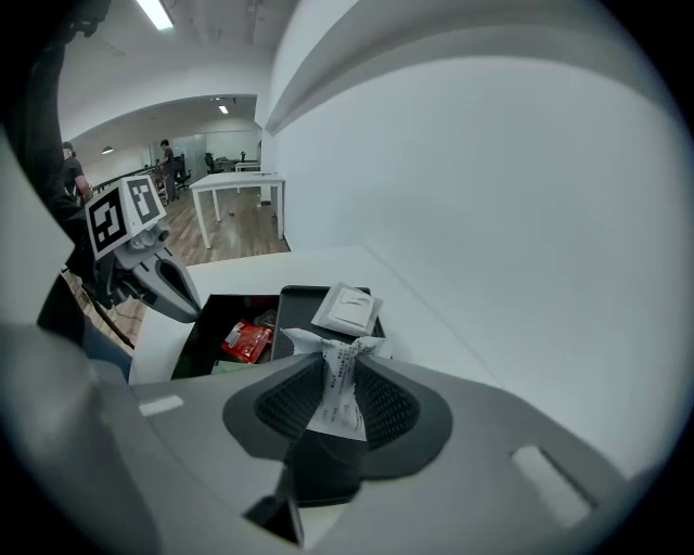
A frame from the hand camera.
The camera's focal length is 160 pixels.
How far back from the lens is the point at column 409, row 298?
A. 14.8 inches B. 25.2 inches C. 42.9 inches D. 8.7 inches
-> A
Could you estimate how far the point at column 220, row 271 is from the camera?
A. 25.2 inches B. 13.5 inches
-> B
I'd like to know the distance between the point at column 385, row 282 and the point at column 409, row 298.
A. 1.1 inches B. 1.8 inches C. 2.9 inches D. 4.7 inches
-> C
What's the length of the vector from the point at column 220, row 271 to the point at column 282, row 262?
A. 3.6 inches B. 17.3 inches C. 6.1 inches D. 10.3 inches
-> C
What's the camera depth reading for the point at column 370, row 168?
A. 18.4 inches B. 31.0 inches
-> A
